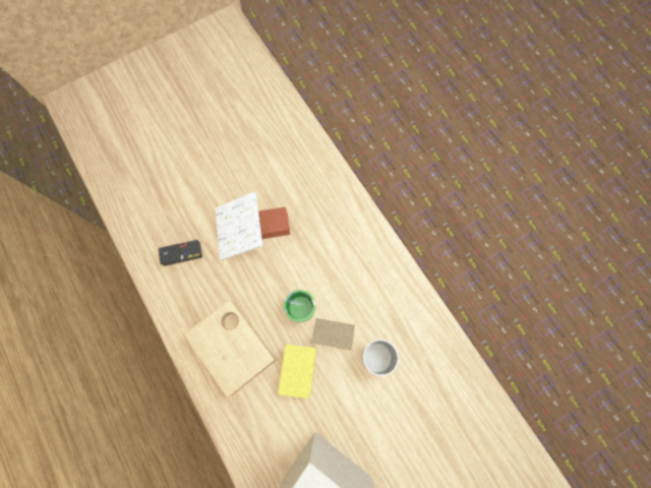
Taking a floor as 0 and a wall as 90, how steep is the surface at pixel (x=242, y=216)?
Approximately 31°.

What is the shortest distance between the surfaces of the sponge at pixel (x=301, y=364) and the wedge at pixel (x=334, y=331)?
Approximately 0.9 centimetres.

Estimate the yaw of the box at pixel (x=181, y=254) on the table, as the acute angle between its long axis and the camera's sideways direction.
Approximately 13°.

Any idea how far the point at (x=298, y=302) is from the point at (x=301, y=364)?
Approximately 12.0 centimetres.

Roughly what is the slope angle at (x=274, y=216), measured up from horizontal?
Approximately 0°.

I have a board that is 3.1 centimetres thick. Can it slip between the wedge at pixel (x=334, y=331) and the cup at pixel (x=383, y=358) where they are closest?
No.

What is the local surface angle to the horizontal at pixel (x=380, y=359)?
Approximately 0°.

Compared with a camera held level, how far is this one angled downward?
Approximately 74°.

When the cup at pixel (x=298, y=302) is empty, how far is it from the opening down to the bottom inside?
Approximately 4.0 centimetres.

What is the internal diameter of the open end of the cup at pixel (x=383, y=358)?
Approximately 5.7 centimetres.

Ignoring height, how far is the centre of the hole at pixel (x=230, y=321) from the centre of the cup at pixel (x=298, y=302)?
Approximately 12.9 centimetres.

